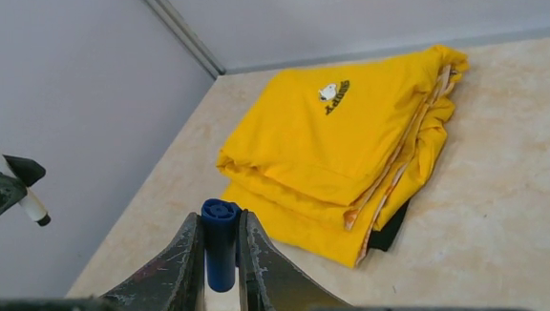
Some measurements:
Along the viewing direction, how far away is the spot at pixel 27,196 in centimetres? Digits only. 25.1
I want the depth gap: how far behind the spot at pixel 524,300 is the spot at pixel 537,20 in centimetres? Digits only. 19.0
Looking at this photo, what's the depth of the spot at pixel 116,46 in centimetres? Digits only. 82.9
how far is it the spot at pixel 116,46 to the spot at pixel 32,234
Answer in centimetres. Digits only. 40.9
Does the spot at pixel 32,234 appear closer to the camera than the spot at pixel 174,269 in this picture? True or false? False.
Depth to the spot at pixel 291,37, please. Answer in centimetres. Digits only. 78.3
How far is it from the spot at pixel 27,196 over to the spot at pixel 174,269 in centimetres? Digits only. 21.2
